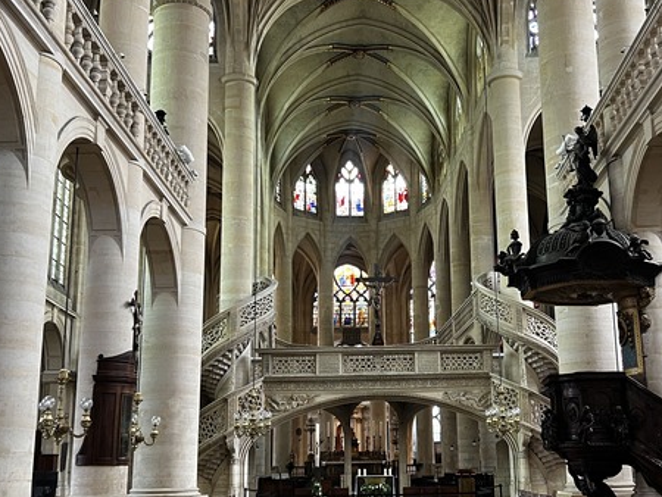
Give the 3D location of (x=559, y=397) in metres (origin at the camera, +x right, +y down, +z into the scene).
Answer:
(3.19, 2.08, 11.60)

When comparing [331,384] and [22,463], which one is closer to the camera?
[22,463]

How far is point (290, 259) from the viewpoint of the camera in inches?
1760

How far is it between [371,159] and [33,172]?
38271mm

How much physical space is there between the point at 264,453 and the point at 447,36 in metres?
17.3

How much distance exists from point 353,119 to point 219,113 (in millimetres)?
14231

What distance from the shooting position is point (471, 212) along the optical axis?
31521mm

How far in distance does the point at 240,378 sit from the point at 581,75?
12359 mm

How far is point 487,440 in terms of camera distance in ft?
96.5

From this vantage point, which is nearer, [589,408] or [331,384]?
[589,408]

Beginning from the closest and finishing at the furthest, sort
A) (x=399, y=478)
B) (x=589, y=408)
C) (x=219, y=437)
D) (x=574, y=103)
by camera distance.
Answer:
(x=589, y=408)
(x=574, y=103)
(x=219, y=437)
(x=399, y=478)

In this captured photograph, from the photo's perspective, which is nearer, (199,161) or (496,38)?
(199,161)

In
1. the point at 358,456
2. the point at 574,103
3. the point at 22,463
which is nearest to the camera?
the point at 22,463

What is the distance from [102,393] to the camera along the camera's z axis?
12.7m

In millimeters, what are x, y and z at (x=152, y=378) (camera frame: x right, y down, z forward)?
(-3486, 2552, 16654)

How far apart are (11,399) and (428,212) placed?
34728mm

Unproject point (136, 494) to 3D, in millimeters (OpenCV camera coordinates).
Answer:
(-3625, 4595, 15807)

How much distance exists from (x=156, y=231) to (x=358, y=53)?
22.2 m

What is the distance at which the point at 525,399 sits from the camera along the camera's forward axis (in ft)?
73.1

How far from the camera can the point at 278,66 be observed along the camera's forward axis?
33981 millimetres

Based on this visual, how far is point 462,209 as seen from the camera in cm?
3537

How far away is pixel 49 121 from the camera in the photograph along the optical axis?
1032cm

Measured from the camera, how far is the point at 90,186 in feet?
43.6
